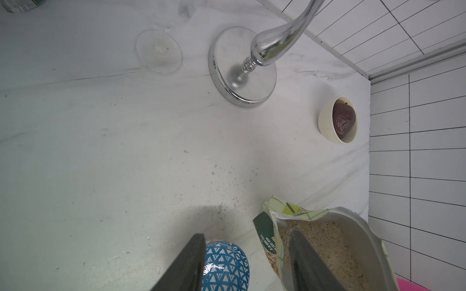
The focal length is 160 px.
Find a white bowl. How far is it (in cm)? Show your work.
Pixel: (326, 118)
Opposite edges: (337, 97), (337, 143)
Size in pixels = 143 - 97 = 46 px
True size ≈ 11.0 cm
Distance = focal length × true size / size in pixels = 160 × 11.0 / 46 = 38.3 cm
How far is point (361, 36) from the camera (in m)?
0.46
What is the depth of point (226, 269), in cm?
23.7
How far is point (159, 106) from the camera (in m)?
0.26
